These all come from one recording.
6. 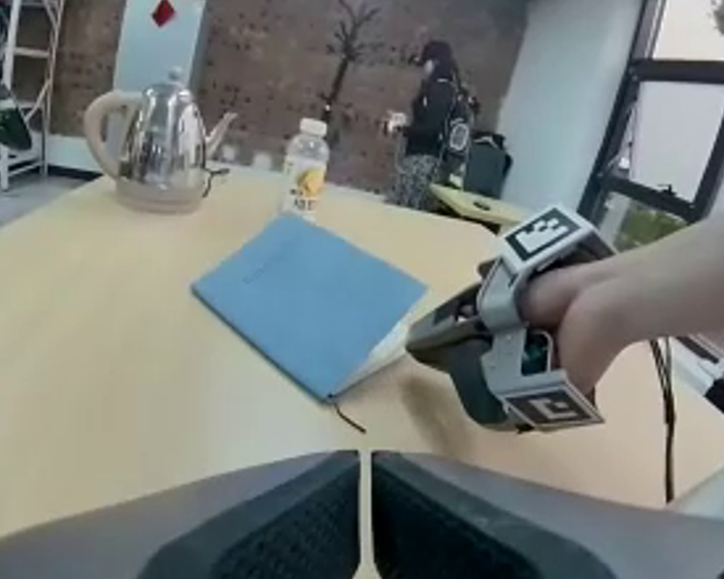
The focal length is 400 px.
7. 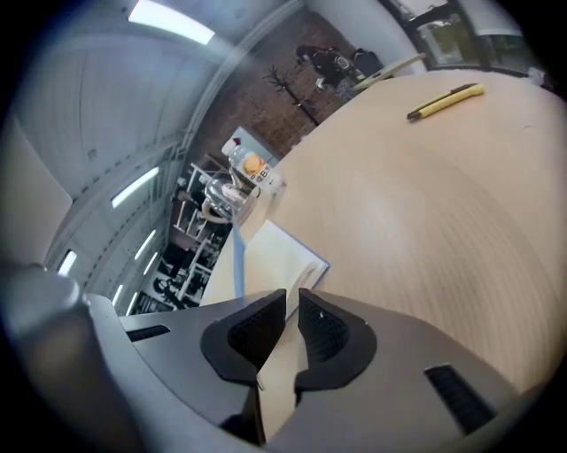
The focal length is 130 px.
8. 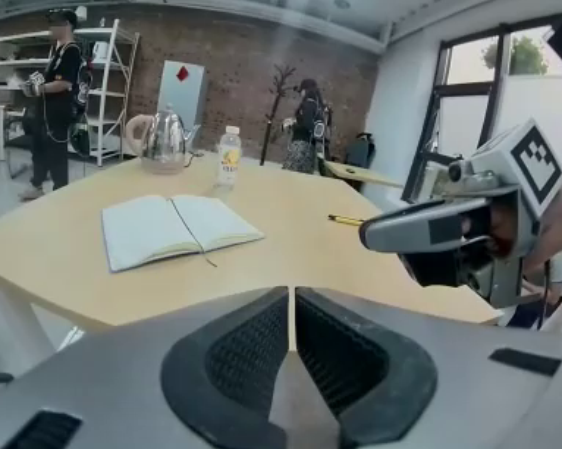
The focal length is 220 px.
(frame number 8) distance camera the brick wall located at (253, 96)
Approximately 2.932 metres.

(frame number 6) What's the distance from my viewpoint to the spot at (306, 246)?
Approximately 0.420 metres.

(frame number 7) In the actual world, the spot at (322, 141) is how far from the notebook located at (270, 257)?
Approximately 0.386 metres.

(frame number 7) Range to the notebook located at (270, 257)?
Approximately 0.205 metres.

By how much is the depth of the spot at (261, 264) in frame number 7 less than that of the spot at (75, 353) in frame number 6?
0.069 metres.

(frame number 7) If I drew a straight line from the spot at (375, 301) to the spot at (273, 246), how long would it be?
Approximately 0.167 metres.

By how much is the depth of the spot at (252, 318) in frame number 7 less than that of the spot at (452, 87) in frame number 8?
1.794 metres.

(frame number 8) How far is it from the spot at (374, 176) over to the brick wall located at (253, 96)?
Approximately 2.258 metres.

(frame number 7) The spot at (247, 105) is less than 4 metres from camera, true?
Yes.

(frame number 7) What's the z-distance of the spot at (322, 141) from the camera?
Approximately 0.376 metres.

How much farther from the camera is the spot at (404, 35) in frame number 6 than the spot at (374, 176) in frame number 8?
1.116 metres.

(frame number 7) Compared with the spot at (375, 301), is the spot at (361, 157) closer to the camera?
No.

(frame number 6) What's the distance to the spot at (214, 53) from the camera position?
Approximately 2.725 metres.

